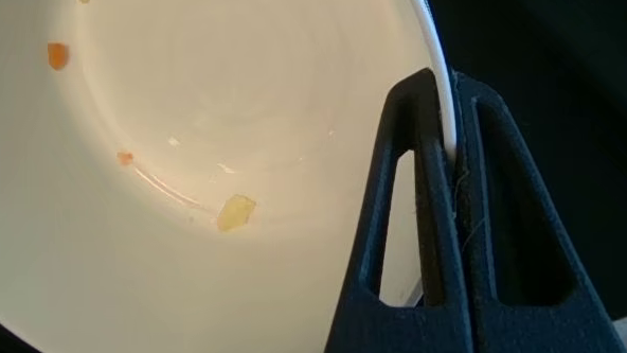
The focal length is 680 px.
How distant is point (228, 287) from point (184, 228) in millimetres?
23

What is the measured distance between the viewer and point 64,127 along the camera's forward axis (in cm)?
18.5

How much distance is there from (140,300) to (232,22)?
0.072 m

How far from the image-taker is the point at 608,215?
1.176 ft

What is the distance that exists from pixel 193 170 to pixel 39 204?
38mm

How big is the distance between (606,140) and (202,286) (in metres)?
0.270

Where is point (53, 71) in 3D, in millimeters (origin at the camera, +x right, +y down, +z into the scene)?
(-67, -27, 182)

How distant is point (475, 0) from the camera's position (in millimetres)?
384

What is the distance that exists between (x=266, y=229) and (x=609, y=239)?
0.793 ft

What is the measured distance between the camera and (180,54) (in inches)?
7.14

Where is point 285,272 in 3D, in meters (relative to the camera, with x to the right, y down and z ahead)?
(-0.007, 0.024, 0.179)

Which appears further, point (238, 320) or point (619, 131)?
point (619, 131)

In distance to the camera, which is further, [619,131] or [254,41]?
[619,131]

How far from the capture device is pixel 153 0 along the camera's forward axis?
0.577 feet

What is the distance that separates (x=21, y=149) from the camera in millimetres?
177

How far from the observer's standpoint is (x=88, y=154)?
0.618 ft

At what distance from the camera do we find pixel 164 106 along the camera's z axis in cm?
18.8

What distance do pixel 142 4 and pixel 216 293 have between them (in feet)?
0.248

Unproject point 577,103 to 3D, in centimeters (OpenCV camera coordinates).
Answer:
(14.9, -4.1, 37.0)

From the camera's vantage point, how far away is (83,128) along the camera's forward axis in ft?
0.617
